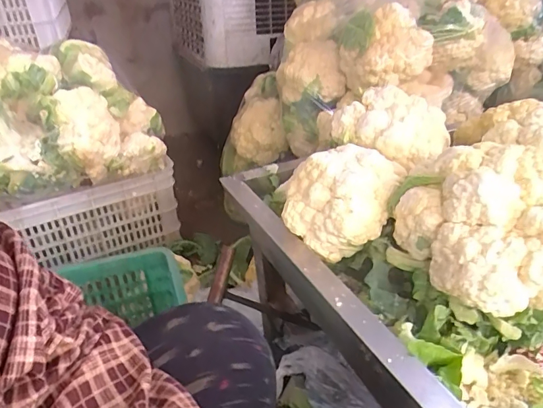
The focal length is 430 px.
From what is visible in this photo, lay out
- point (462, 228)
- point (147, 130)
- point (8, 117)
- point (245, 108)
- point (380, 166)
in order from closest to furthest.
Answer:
point (462, 228), point (380, 166), point (8, 117), point (147, 130), point (245, 108)

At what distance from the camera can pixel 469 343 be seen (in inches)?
16.99

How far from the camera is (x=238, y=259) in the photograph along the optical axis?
4.504 feet

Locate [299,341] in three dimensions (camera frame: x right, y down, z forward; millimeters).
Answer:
(44, 216, 683)

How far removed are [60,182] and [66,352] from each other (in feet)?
2.629

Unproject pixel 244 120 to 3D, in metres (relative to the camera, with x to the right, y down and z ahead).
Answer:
(-0.084, -0.262, 1.368)

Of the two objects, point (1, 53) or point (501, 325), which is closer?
point (501, 325)

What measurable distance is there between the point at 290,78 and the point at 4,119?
0.615m

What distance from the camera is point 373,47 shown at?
916 millimetres

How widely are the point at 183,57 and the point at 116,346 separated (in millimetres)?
1575

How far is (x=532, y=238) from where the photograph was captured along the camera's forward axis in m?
0.376

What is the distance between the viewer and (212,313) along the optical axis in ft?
1.298

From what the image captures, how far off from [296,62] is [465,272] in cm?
77.8

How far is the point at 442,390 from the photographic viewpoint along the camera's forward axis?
0.347 metres

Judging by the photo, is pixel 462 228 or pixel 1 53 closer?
pixel 462 228

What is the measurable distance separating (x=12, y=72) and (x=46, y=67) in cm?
7.5

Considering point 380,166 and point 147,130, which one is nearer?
point 380,166

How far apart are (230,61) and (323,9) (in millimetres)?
451

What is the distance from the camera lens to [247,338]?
1.246ft

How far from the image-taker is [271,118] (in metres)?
1.279

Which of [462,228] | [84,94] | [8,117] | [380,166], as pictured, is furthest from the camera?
[84,94]

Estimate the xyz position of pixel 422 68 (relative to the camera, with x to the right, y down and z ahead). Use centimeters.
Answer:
(31.7, -28.5, 91.4)

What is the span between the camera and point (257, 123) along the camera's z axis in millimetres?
1320
